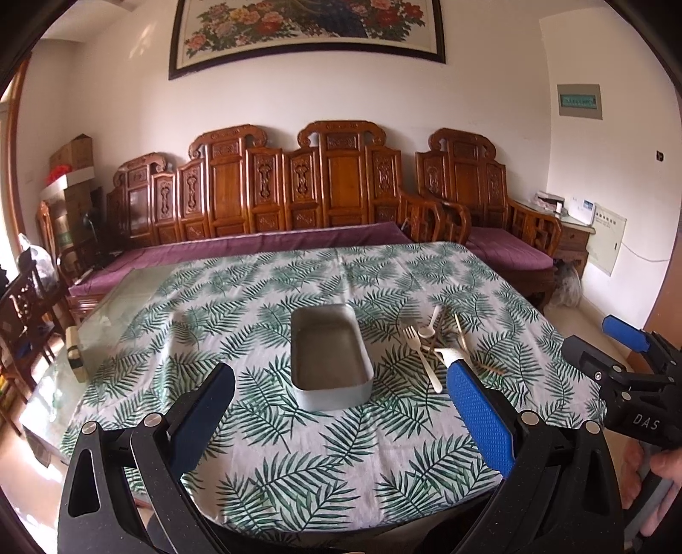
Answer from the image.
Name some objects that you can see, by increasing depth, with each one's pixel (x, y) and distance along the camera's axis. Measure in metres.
1. green leaf-patterned tablecloth: [271, 467], 0.283 m
2. gray metal tray: [332, 368], 0.445 m
3. silver fork: [413, 341], 0.492 m
4. white spoon: [427, 332], 0.508 m
5. purple seat cushion: [501, 250], 1.142 m
6. purple seat cushion: [226, 250], 1.249 m
7. carved wooden sofa: [236, 193], 1.407 m
8. carved wooden sofa: [460, 170], 1.450 m

